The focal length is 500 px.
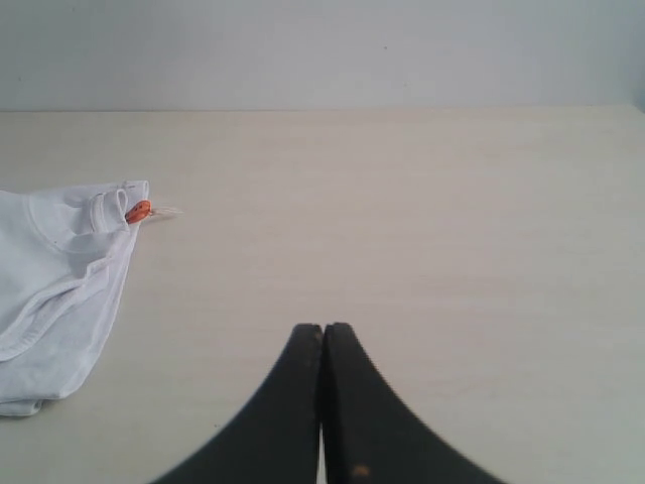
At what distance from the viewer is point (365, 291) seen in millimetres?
383

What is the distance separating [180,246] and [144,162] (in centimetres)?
15.7

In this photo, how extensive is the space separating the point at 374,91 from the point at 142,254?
36.8 centimetres

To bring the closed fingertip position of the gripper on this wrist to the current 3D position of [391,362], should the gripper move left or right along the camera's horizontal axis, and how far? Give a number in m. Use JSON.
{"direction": "right", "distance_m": 0.045}

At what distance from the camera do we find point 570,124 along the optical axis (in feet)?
2.049

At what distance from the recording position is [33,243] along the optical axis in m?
0.418

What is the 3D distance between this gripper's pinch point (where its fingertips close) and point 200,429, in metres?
0.203

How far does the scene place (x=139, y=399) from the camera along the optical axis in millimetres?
305

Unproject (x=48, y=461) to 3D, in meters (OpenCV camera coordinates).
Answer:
(-0.149, 0.130, 0.274)

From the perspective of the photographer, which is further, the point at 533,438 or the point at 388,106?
the point at 388,106

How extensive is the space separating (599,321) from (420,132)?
311 mm

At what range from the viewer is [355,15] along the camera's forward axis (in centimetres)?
57.4

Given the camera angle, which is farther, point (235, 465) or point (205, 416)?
point (205, 416)

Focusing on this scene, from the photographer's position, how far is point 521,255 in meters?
0.421

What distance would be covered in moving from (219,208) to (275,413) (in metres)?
0.405

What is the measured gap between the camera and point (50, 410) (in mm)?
299

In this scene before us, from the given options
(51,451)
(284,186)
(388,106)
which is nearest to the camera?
(51,451)

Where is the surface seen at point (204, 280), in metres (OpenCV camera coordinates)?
(-0.091, 0.045, 0.390)

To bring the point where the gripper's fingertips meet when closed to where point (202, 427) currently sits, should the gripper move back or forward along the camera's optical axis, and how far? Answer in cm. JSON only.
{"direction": "forward", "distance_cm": 17.1}

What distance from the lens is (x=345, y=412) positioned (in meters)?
0.079

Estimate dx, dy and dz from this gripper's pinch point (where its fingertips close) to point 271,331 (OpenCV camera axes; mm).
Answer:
(-36, 42, 229)

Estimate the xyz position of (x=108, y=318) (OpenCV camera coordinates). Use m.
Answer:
(-0.152, 0.068, 0.358)

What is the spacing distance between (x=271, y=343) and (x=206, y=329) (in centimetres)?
4.8

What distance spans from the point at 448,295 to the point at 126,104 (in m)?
0.480

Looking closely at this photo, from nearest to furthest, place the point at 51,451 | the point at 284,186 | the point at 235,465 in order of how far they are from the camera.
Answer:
the point at 235,465 → the point at 51,451 → the point at 284,186

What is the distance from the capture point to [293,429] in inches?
2.92

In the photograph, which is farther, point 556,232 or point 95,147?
point 95,147
